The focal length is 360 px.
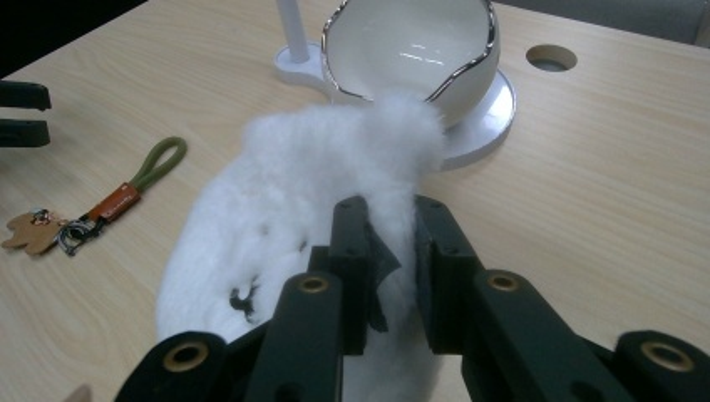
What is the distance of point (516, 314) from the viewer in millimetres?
63

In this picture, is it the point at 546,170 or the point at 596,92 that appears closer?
the point at 546,170

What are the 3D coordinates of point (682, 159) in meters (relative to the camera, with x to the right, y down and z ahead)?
(0.262, -0.034, 0.287)

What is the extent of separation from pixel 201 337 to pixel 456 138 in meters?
0.275

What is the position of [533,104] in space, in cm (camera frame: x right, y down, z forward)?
(16.8, -9.1, 33.8)

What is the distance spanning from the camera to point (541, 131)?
0.317 m

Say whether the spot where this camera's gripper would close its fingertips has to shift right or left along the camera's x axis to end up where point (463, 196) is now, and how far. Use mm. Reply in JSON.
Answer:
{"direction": "right", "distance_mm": 76}

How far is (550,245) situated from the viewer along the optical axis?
0.831ft

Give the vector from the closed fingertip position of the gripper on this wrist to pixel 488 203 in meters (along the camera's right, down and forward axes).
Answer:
(0.094, -0.007, 0.166)

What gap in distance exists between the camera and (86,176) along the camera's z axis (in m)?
0.331

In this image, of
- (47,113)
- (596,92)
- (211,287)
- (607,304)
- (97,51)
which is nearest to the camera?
(211,287)

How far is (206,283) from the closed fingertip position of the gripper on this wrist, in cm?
8.8

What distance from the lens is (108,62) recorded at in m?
0.445

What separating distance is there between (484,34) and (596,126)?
0.148m

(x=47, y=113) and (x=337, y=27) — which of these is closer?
(x=337, y=27)

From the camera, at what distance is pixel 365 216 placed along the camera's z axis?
9.7 centimetres

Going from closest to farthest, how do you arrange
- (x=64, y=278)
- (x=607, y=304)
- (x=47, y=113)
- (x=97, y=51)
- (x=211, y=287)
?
(x=211, y=287) < (x=607, y=304) < (x=64, y=278) < (x=47, y=113) < (x=97, y=51)

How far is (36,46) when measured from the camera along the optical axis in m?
0.626

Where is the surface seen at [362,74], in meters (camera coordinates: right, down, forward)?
(0.007, -0.097, 0.276)

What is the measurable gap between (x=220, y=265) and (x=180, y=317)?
0.085ft

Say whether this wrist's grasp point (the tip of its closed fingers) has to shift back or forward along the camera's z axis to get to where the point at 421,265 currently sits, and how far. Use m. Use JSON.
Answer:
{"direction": "back", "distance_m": 0.022}

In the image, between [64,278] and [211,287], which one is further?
[64,278]

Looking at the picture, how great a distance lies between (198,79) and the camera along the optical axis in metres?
0.406

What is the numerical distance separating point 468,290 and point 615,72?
1.298ft

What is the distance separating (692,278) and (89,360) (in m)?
0.391

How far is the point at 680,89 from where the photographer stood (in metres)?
0.336

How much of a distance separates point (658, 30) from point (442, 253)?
1.959 m
